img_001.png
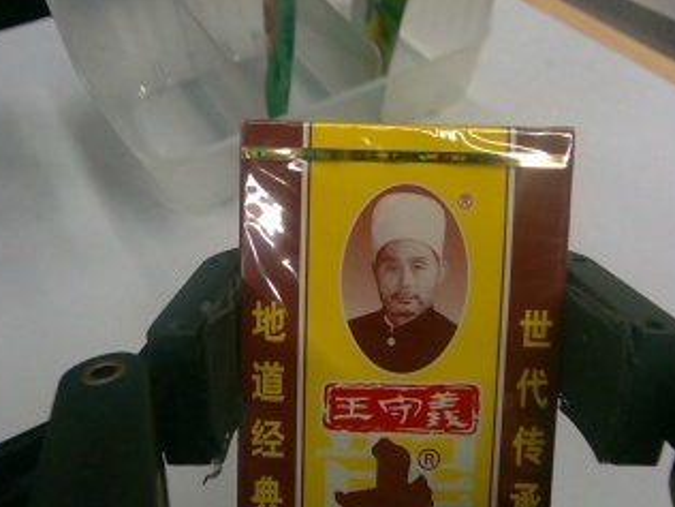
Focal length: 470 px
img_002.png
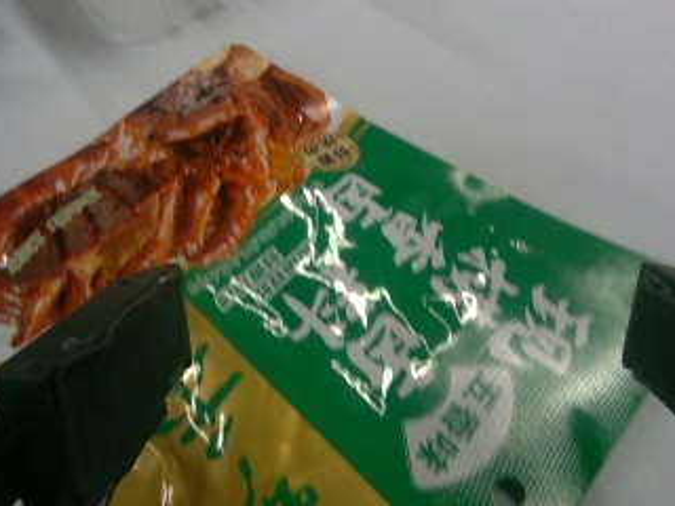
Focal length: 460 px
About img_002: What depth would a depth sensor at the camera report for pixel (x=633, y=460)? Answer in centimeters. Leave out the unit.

12.1

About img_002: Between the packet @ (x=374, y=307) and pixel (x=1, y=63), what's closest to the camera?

packet @ (x=374, y=307)

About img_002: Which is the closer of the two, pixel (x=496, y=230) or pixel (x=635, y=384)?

pixel (x=635, y=384)

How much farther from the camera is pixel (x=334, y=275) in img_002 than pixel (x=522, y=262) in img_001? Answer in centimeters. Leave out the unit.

7.5

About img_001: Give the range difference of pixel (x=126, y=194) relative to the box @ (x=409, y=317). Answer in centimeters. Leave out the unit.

20.2

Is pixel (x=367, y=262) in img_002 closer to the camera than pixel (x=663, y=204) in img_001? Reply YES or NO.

YES.

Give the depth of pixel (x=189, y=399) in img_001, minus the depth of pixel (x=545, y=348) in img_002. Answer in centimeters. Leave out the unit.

-6.3

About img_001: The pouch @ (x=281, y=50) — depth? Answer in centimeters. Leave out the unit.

22.4

